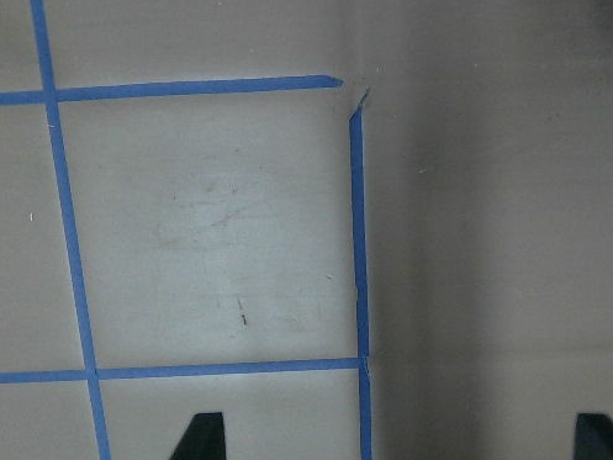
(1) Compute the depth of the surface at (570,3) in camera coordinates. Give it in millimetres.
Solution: About 425 mm.
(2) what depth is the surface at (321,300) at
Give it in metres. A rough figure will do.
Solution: About 0.48 m.
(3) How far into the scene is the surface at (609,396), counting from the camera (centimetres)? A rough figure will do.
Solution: About 48 cm.
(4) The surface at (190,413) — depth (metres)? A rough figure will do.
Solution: About 0.51 m.
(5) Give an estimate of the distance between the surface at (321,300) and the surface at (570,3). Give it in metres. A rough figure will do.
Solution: About 0.30 m.
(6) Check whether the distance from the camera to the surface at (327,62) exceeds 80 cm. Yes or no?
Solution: No.
